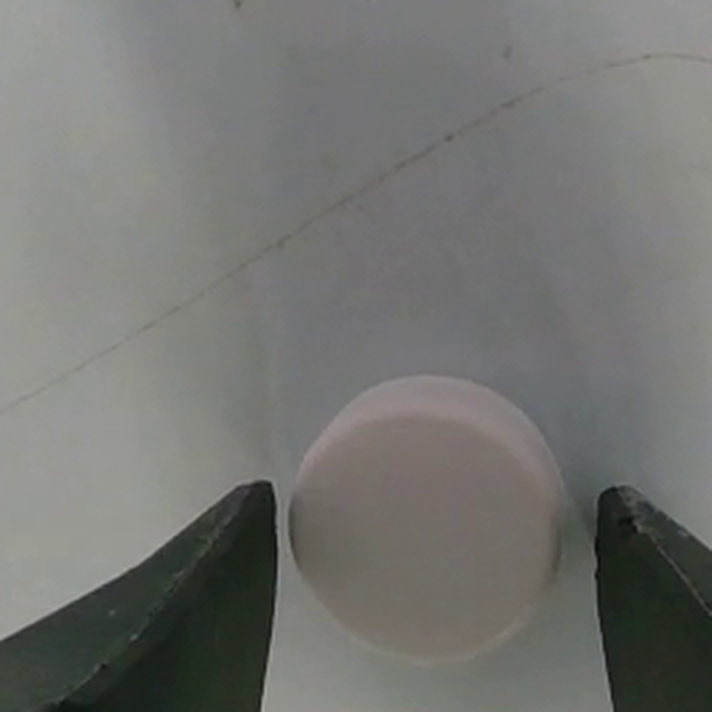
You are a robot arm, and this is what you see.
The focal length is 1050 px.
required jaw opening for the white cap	1.4 inches
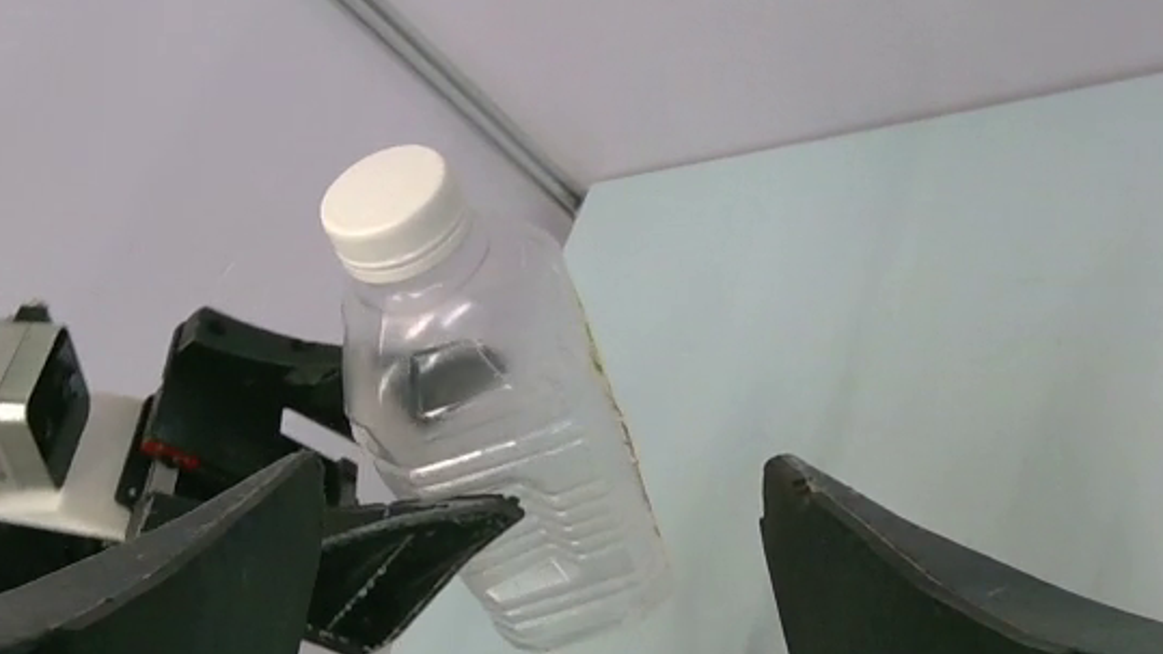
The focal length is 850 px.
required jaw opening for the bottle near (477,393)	3.2 inches
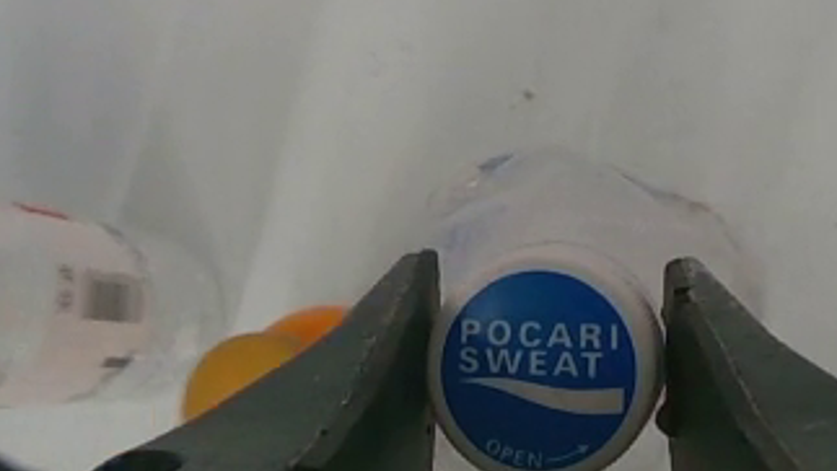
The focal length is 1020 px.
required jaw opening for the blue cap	1.1 inches
